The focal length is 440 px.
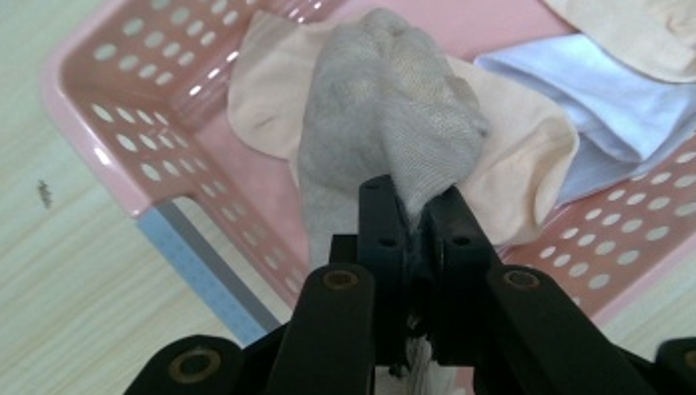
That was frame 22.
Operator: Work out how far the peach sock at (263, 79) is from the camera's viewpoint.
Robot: 0.233 m.
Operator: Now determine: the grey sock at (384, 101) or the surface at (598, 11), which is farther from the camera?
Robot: The surface at (598, 11) is deeper.
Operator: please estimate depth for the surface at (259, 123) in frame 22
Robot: Maybe 0.237 m.
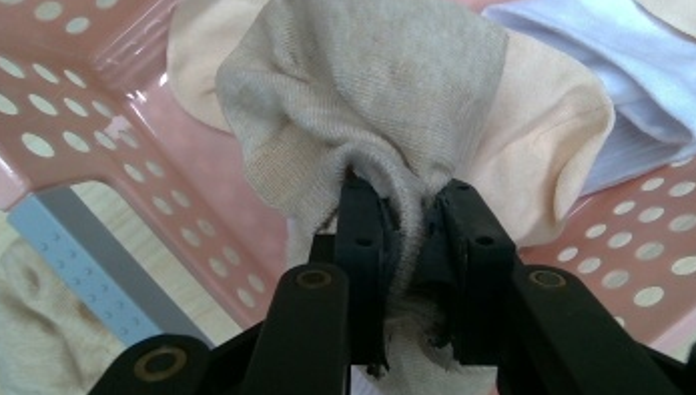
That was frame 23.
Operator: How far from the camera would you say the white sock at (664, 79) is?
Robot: 0.152 m or so.
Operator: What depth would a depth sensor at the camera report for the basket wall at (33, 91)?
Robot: It's 0.142 m away.
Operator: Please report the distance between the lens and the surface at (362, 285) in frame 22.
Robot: Around 0.072 m.
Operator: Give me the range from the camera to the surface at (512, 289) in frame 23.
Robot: It's roughly 0.073 m from the lens.
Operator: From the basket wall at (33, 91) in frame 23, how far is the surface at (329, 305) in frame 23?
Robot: Roughly 0.133 m.
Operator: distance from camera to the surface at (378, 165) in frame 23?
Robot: Somewhere near 0.091 m.
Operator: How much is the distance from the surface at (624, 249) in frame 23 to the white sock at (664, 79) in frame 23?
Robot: My estimate is 0.064 m.
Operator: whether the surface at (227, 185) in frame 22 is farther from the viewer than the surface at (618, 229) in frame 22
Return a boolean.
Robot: True
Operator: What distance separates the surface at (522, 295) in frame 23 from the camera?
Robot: About 0.069 m from the camera.
